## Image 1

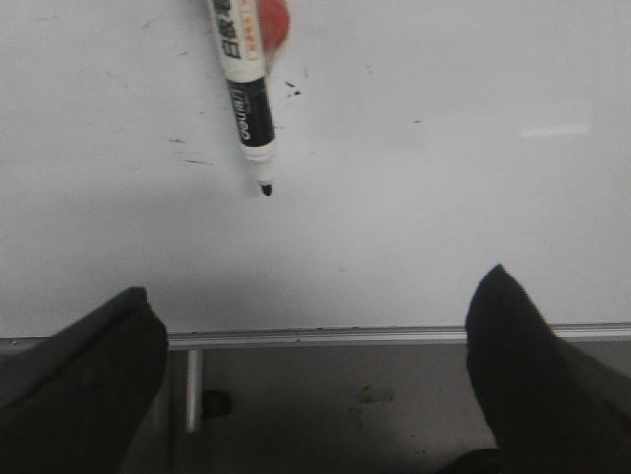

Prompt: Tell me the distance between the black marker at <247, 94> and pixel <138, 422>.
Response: 11.8 centimeters

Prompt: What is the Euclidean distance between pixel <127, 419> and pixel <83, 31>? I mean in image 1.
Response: 16.1 centimeters

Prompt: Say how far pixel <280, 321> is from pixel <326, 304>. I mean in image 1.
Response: 3.6 centimeters

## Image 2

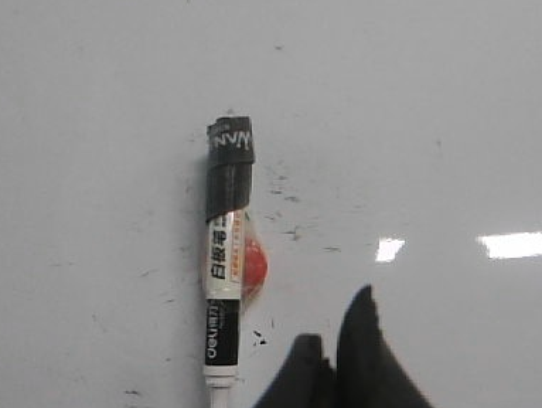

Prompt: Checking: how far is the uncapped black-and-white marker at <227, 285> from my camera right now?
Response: 30.1 centimeters

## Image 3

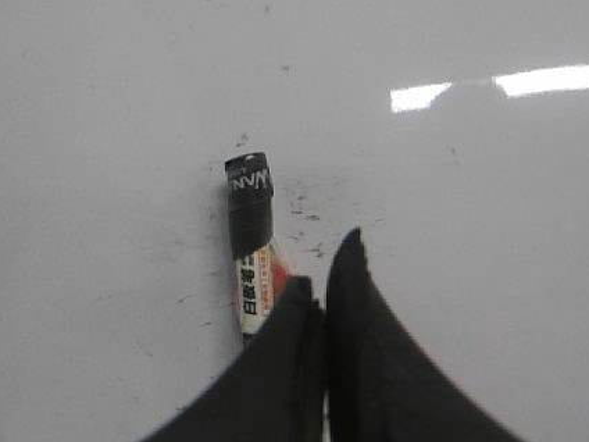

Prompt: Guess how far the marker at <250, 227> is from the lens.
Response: 30.7 centimeters

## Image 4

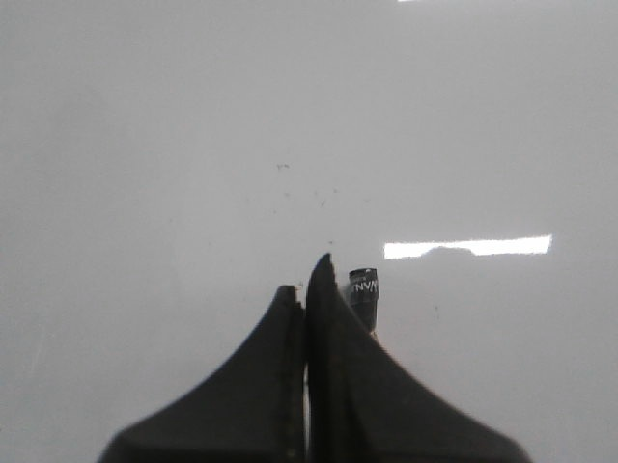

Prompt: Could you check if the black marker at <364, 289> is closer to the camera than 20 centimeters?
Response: no

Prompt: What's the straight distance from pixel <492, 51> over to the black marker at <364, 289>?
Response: 20.8 centimeters

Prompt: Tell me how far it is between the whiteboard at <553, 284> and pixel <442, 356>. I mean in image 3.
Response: 6.4 centimeters

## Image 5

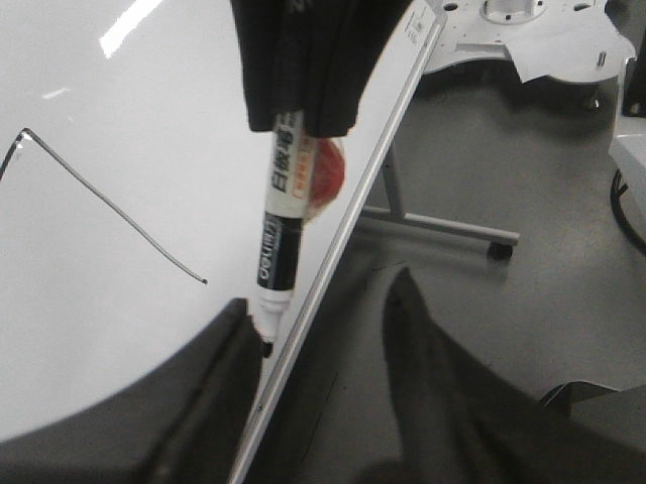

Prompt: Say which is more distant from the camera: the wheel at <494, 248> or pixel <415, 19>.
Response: the wheel at <494, 248>

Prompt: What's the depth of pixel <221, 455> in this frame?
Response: 9.2 centimeters

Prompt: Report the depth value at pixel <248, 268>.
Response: 44.4 centimeters

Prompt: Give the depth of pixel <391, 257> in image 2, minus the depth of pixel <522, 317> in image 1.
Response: 23.7 centimeters

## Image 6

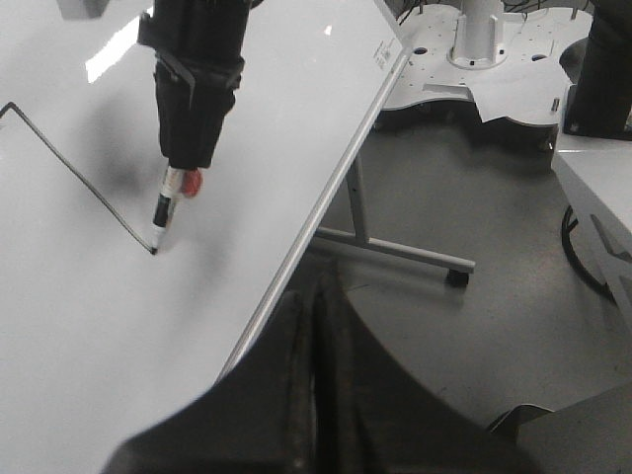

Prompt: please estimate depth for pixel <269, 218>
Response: 50.1 centimeters

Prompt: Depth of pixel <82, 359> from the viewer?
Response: 37.1 centimeters

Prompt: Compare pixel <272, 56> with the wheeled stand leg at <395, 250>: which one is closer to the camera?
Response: pixel <272, 56>

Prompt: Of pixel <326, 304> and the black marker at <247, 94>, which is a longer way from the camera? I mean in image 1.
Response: pixel <326, 304>

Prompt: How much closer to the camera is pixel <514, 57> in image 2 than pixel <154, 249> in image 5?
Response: 6.7 centimeters

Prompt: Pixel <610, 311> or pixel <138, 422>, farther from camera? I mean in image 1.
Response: pixel <610, 311>

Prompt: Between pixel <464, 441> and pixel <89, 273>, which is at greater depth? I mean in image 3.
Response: pixel <89, 273>

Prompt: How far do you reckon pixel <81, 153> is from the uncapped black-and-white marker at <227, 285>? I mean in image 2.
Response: 10.0 centimeters

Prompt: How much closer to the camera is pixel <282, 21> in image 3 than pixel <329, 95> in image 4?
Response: 5.2 centimeters

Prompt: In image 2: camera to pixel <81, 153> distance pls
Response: 34.2 centimeters

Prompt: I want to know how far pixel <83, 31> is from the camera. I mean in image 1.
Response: 19.3 centimeters

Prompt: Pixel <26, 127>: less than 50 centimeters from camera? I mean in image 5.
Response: yes

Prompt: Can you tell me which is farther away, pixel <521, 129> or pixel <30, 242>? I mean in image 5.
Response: pixel <521, 129>

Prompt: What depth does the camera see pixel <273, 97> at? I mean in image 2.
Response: 33.8 centimeters

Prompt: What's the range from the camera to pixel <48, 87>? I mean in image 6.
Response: 39.0 centimeters

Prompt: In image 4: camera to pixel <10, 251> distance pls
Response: 37.9 centimeters

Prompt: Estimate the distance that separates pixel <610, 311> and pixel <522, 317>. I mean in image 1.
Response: 24.7 centimeters

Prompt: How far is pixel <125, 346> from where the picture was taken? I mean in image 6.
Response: 39.3 centimeters

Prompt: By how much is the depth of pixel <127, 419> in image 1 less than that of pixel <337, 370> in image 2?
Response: 2.3 centimeters

